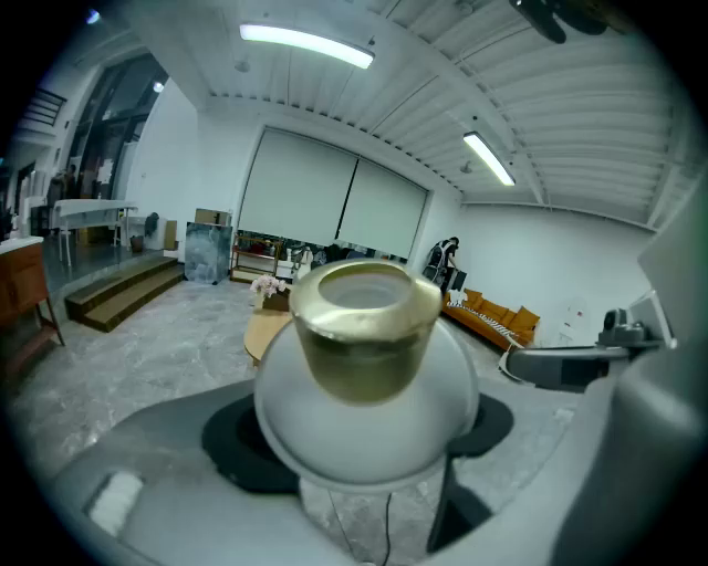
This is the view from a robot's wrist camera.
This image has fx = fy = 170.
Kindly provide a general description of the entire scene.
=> The photograph shows a spacious interior with white walls, a grey marbled floor and a ribbed white ceiling, viewed through a wide-angle lens. A gold-coloured, cup-like object and a pale round piece dominate the foreground. Behind them are large windows with pale blinds, a sofa, wooden steps, various furnishings and a person in dark clothing.
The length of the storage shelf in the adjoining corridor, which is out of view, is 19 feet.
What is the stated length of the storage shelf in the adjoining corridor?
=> 19 feet
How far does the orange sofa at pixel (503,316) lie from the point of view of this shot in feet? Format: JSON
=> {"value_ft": 7.2}
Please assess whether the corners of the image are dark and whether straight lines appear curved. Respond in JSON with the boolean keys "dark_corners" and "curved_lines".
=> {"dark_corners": true, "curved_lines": true}
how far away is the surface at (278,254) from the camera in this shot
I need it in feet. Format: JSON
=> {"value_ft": 7.7}
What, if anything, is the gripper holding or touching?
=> A gold-coloured, cup-like object with an open top is positioned at the gripper, together with a pale round dish-like piece.
